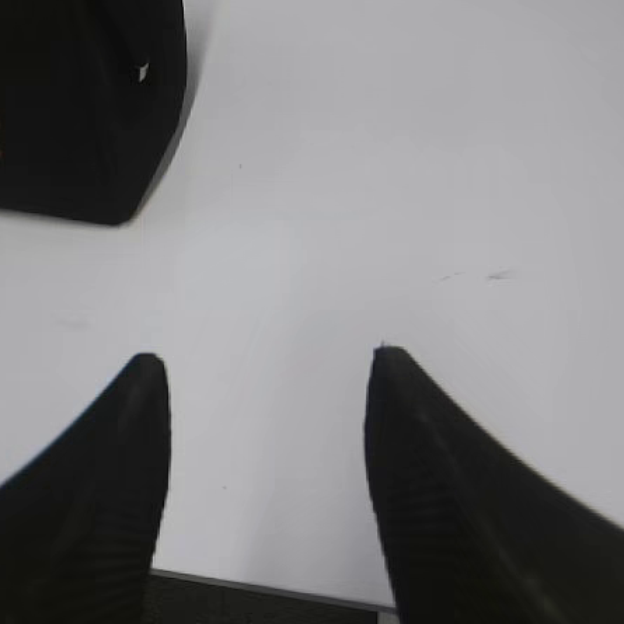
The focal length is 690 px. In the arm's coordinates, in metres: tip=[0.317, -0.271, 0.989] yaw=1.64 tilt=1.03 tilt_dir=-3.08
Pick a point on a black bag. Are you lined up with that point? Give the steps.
Black bag: pixel (66, 77)
Spot straight below the gripper: (261, 606)
Error right in the image ≈ -0.097 m
Error up in the image ≈ 0.226 m
Image right, in the arm's axes = (cos(yaw), sin(yaw)) = (cos(1.64), sin(1.64)) = (-0.069, 0.998)
Image up, in the arm's axes = (-sin(yaw), cos(yaw)) = (-0.998, -0.069)
Move = error right × image right + error up × image up = -0.097 × (-0.069, 0.998) + 0.226 × (-0.998, -0.069) = (-0.219, -0.112) m
New position = tip + move = (0.317, -0.271) + (-0.219, -0.112) = (0.098, -0.383) m
Distance to move = √((-0.219)² + (-0.112)²) = 0.246 m
Lined up (within 0.02 m)? 0.246 ≥ 0.02, so no
